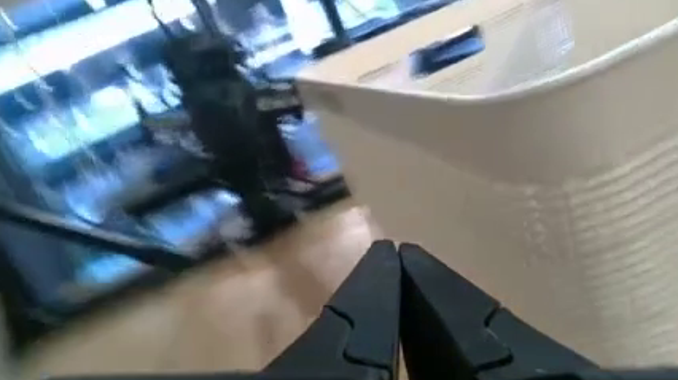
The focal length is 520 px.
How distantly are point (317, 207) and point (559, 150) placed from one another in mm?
667

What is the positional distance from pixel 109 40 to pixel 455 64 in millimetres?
3653

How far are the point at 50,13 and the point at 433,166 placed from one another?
13.260 ft

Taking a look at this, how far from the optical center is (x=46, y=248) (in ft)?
2.531

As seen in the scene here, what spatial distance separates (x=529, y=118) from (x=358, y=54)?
0.349 m

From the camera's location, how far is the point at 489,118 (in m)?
0.128

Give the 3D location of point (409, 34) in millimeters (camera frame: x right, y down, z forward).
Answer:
(65, -141, 460)

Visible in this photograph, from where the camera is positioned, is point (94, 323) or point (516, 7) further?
point (94, 323)

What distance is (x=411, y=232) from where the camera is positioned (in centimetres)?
27.4

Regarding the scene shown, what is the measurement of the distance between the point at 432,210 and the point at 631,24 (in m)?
0.352

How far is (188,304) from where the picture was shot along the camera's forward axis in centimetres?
64.8

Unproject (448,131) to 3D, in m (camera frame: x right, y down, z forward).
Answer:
(0.033, -0.018, 0.152)

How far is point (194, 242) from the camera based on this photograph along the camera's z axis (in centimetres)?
79.6

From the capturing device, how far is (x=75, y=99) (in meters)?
3.561

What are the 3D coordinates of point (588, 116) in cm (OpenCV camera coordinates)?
(5.9, -1.7, 11.9)

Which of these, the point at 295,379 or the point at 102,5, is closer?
the point at 295,379

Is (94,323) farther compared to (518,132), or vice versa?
(94,323)

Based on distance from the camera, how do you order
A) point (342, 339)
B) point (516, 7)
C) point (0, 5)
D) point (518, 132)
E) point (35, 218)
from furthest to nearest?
1. point (0, 5)
2. point (35, 218)
3. point (516, 7)
4. point (518, 132)
5. point (342, 339)

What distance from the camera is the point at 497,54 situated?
0.478 m

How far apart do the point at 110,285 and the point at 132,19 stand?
10.753 feet

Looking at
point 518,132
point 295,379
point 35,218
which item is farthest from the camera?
point 35,218

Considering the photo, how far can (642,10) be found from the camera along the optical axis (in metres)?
0.422

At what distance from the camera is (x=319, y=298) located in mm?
533
